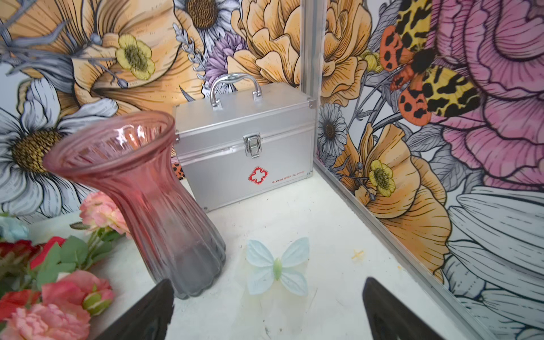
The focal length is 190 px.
Write the position of the pale blue paper butterfly relative to the camera as x, y, z, in m, using the axes x right, y down, z forward.
Answer: (0.015, 0.128, 0.289)
I'm trying to figure out where the pink-grey vase is compared to the tips of the gripper fingers. Can you give me x, y, z in m? The axes follow the camera: x right, y down, z forward.
Answer: (-0.107, -0.005, 0.104)
